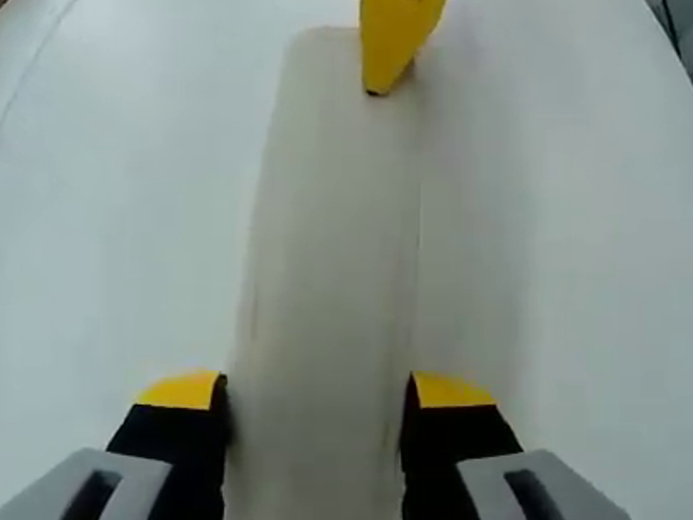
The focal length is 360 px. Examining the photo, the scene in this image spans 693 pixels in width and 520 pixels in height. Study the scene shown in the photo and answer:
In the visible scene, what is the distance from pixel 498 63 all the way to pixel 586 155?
6.7cm

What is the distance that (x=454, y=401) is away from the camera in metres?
0.091

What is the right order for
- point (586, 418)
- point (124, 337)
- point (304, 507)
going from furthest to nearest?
1. point (124, 337)
2. point (586, 418)
3. point (304, 507)

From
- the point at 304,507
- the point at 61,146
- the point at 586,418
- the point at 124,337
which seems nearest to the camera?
the point at 304,507

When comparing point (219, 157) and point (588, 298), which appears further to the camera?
point (219, 157)

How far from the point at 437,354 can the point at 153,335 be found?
0.118 meters

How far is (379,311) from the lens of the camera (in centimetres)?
10.6

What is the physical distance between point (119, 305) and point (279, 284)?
93mm

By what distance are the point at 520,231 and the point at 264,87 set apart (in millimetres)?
140

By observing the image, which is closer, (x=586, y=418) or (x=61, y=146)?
(x=586, y=418)

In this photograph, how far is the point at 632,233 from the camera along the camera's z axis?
0.439ft

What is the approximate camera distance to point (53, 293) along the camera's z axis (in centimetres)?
14.7

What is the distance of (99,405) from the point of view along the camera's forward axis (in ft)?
0.435

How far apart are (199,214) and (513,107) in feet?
0.520

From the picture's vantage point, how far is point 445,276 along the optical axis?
13.7 cm

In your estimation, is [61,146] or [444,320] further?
[61,146]

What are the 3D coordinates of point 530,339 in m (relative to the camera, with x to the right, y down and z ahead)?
(0.074, 0.034, 0.129)

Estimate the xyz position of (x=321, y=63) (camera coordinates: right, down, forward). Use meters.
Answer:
(-0.009, -0.075, 0.123)

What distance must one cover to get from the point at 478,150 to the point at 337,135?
0.071 meters

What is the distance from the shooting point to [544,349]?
5.02 inches

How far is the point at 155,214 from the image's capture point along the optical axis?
0.498ft

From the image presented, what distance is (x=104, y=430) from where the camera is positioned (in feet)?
0.426

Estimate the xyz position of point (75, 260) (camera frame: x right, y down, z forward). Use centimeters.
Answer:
(-14.1, 0.6, 15.0)
